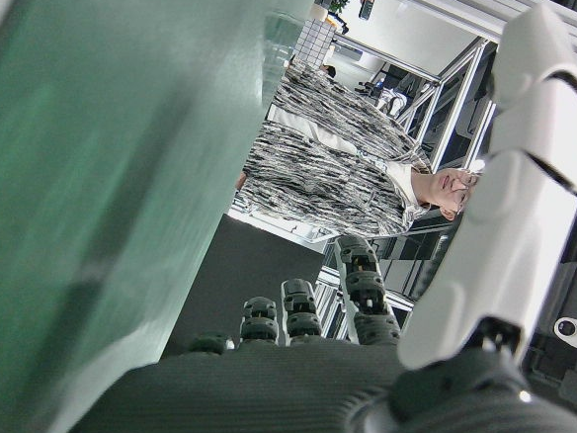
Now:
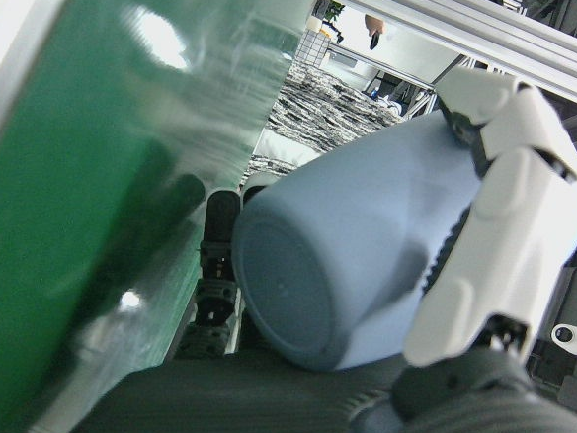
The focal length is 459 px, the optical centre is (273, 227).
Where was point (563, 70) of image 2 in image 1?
[574, 50]
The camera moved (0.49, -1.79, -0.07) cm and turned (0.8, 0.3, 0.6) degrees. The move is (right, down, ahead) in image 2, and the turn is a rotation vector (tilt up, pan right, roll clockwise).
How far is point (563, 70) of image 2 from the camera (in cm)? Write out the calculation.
Match in image 1: (574, 50)
Lens distortion: small
Corrected for the turn = (574, 50) rotated by (-0.8, -0.3, -0.6) degrees = (567, 55)
Disparity in y = 55 - 70 = -15 px
Pixels from centre = 55 - 227 = -172 px
Depth = (focal length · move down - pixels from centre · move ahead) / disparity = (459 · (-1.79) - (-172) · (-0.07)) / (-15) = (-821.61 - 12.04) / (-15) = -833.65 / (-15) = 55.6 cm
